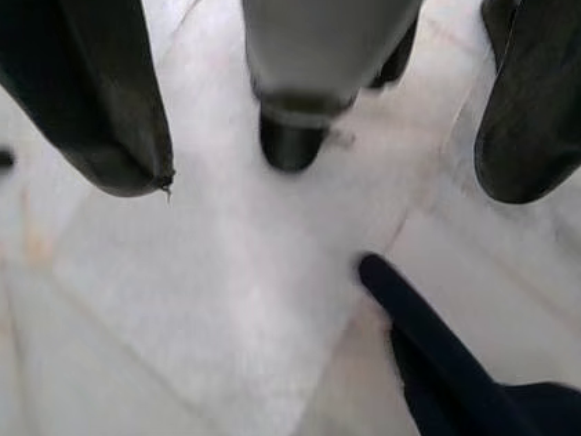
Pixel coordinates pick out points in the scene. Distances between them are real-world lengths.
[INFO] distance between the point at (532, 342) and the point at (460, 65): 32.1cm.
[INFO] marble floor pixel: (151, 345)
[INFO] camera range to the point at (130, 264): 59.3cm.
